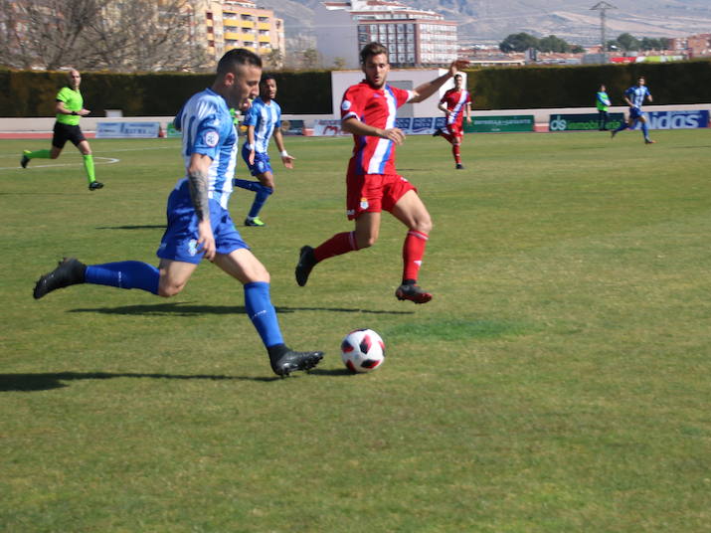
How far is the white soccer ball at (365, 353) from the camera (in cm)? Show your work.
Opposite edges: (340, 350), (385, 350)
True size ≈ 28.8 cm
Size in the image = 385 - 340 = 45 px
Focal length ≈ 990 px
Depth = focal length · true size / size in the image = 990 · 28.8 / 45 = 633.6 cm
